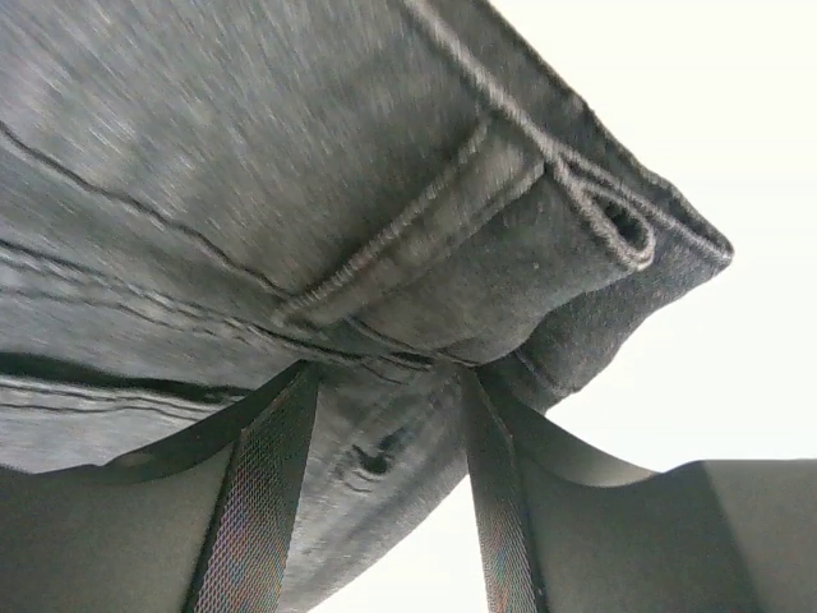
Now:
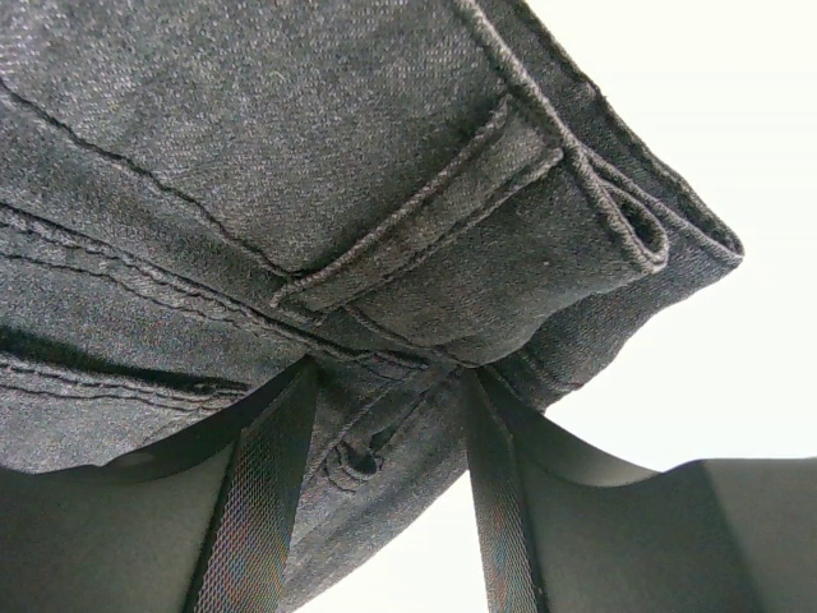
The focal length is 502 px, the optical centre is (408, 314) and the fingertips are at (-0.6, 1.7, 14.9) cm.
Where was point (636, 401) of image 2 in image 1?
[646, 407]
